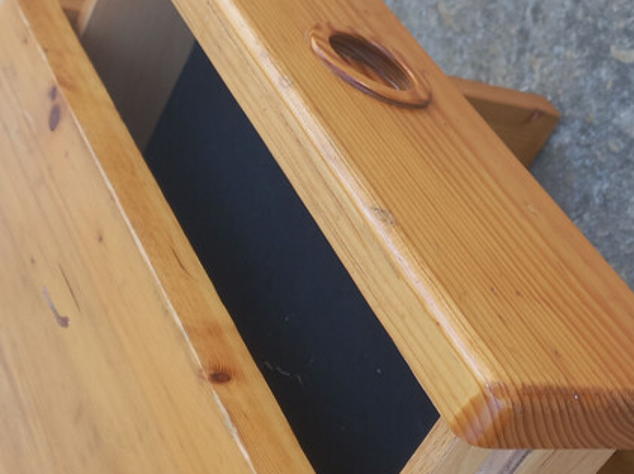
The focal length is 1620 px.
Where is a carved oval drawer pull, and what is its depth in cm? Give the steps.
Pixel: (369, 66)
Endpoints: (309, 32), (428, 101)
Span in pixels = sqrt((428 - 309)^2 + (101 - 32)^2) = 138 px
Physical span: about 6.9 cm
Distance from the camera = focal length * physical span / span in pixels = 1620 * 6.9 / 138 = 81.0 cm
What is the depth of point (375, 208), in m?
0.699
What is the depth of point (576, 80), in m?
1.125
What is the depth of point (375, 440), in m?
0.790
